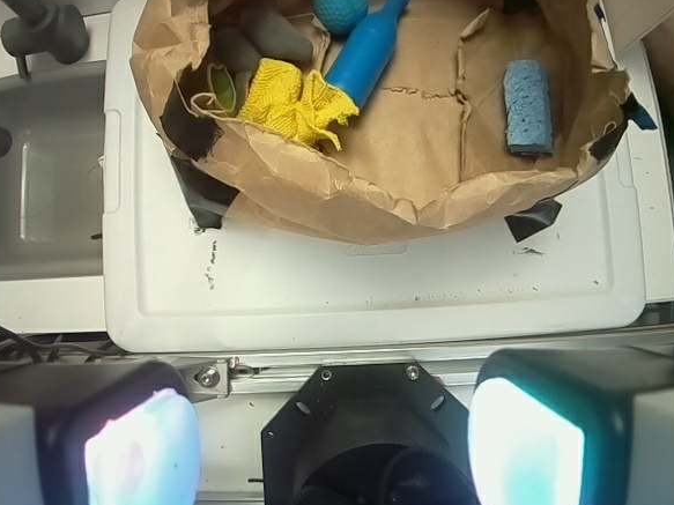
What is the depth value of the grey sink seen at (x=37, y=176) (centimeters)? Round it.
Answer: 36cm.
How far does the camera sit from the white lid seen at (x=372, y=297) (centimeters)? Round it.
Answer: 28cm.
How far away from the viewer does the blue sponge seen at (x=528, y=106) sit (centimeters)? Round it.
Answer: 26cm.
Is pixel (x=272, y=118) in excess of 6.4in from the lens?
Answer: Yep.
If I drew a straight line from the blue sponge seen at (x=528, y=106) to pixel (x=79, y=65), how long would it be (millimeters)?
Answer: 369mm.
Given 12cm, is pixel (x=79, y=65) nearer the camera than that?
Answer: Nope.
